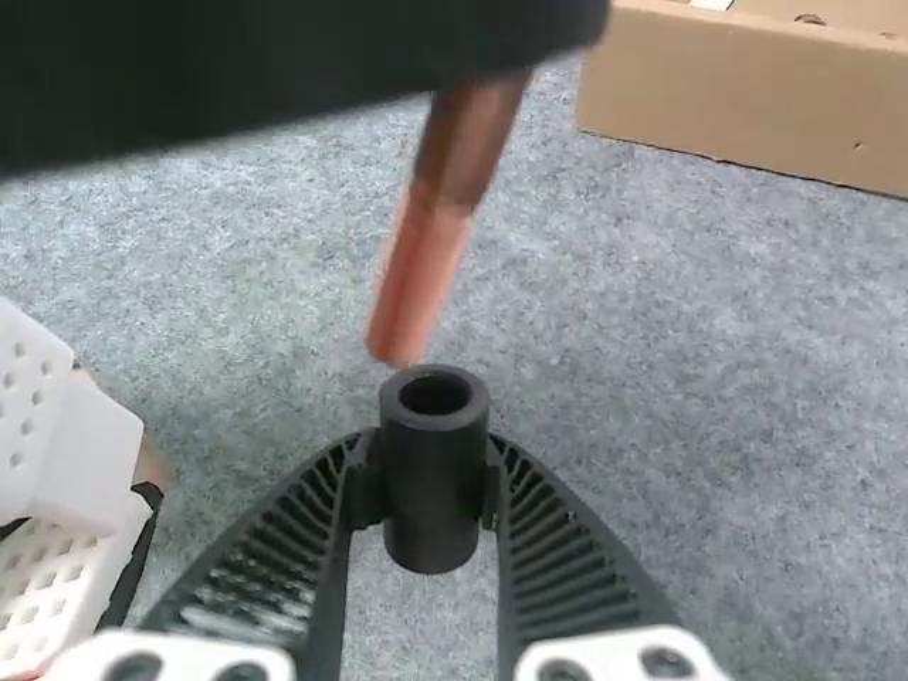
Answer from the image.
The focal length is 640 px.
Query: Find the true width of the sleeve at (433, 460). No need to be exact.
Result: about 2cm
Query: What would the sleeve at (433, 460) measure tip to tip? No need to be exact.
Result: about 4cm
